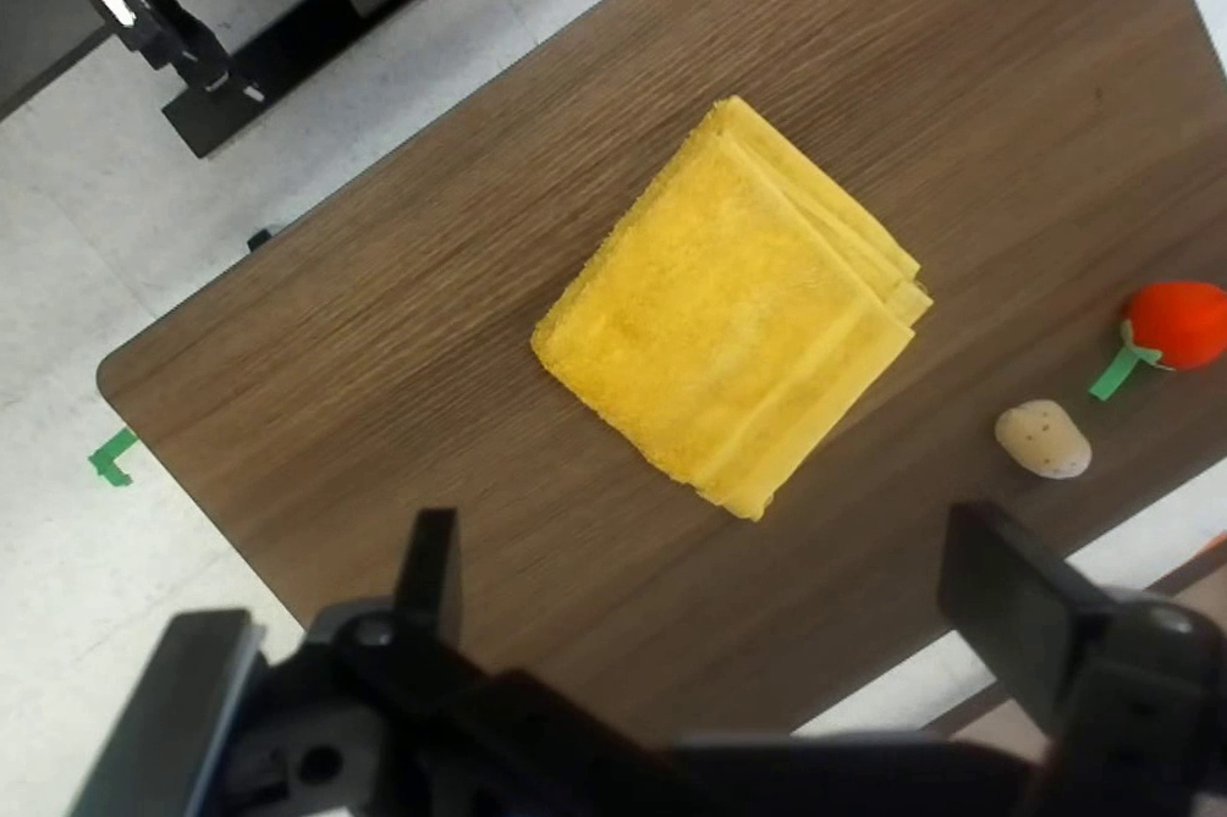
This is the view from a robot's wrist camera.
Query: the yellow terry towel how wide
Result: 0.166 meters.
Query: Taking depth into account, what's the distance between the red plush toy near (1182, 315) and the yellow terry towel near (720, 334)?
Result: 0.267 meters.
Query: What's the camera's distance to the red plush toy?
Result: 0.513 meters.
